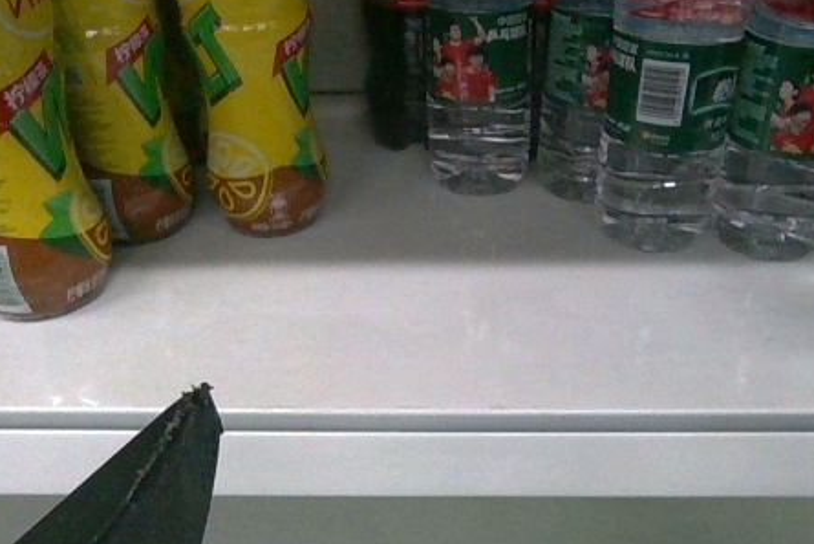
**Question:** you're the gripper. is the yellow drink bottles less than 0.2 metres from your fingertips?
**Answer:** no

